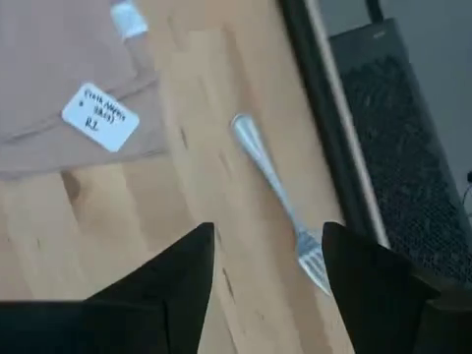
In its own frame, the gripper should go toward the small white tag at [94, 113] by 5 in left and 1 in up.
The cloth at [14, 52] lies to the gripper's left.
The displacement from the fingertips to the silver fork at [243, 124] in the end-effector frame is 0 in left, 0 in up and 8 in forward.
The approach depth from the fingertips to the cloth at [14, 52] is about 6 in.
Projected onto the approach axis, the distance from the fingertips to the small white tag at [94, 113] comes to 6 in.
